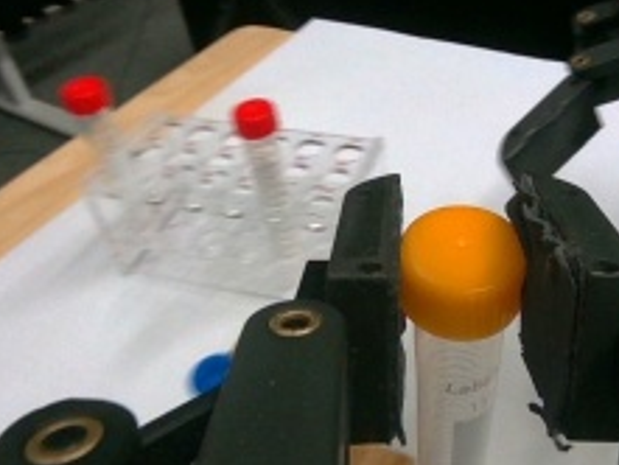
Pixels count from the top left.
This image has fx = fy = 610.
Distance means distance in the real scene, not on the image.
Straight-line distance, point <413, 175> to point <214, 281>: 0.160 meters.
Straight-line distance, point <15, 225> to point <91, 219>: 0.078 meters.
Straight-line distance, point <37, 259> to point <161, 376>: 0.142 meters.
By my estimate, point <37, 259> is 0.428 meters from the camera.
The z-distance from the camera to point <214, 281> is 0.381 meters.
